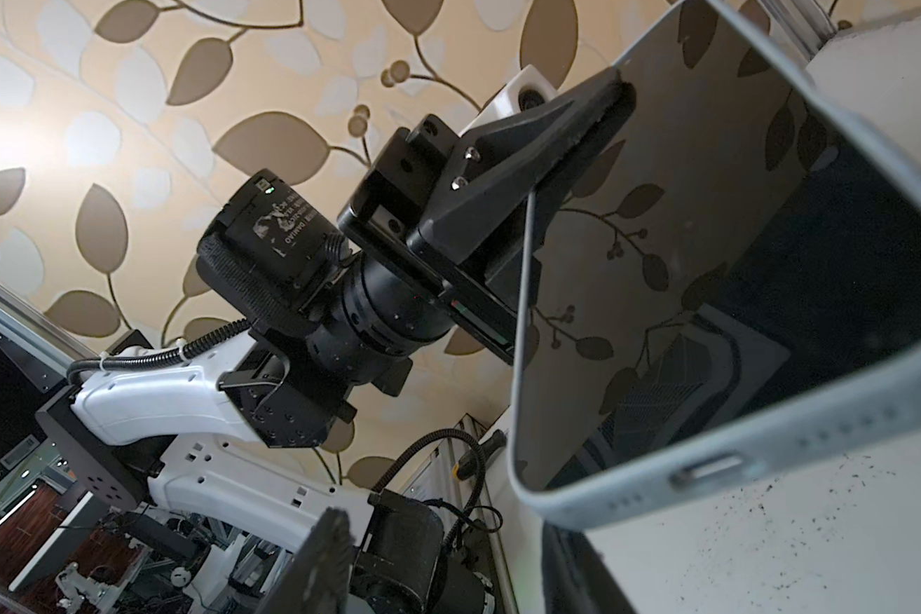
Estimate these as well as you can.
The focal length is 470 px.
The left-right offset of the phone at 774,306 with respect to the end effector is 46 mm to the right.
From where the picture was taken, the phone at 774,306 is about 65 mm away.
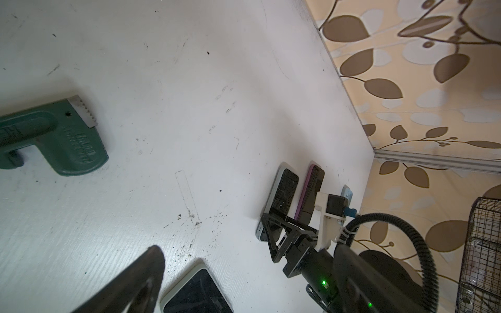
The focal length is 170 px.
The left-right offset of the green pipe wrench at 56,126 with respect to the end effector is 159 mm to the left.
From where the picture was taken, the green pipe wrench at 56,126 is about 144 mm away.
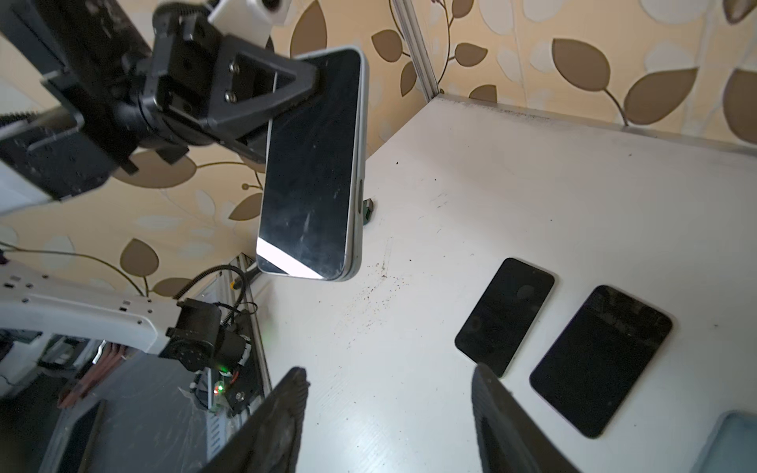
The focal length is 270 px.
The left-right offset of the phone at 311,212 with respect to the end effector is 49 mm to the left.
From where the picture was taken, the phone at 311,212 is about 176 mm away.
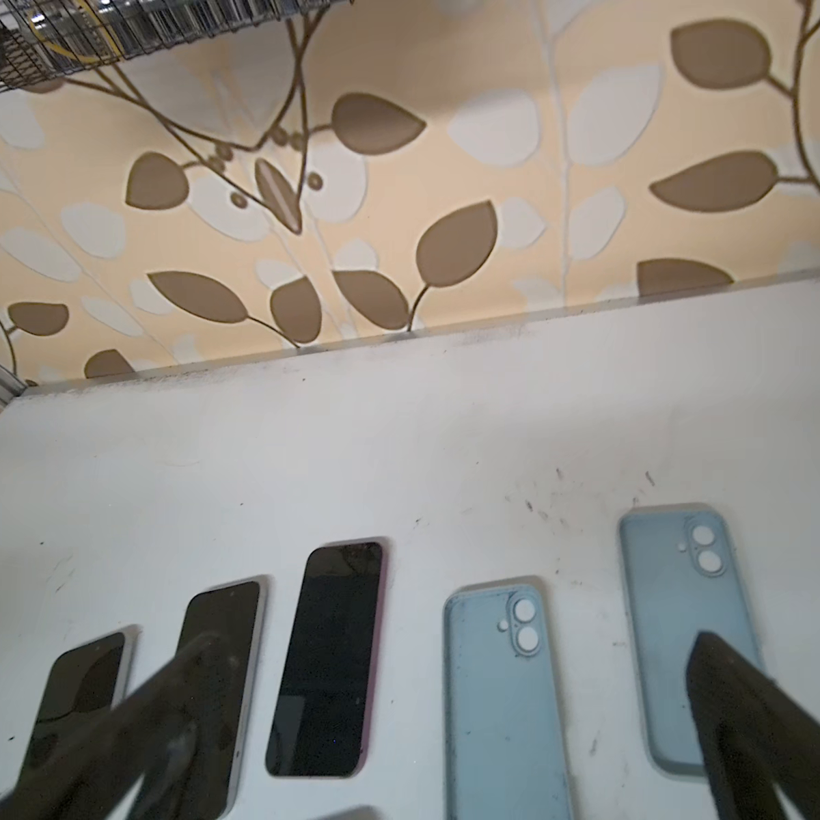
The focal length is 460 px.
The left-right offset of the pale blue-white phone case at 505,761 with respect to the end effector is 32 mm to the right.
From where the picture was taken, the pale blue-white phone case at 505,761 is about 279 mm away.
